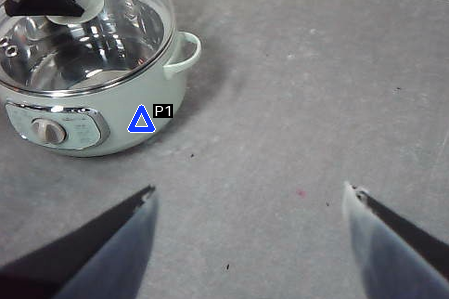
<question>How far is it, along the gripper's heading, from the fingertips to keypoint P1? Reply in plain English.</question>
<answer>Around 37.3 cm to go.</answer>
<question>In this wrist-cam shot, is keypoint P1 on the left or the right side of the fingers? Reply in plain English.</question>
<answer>I'd say left.</answer>
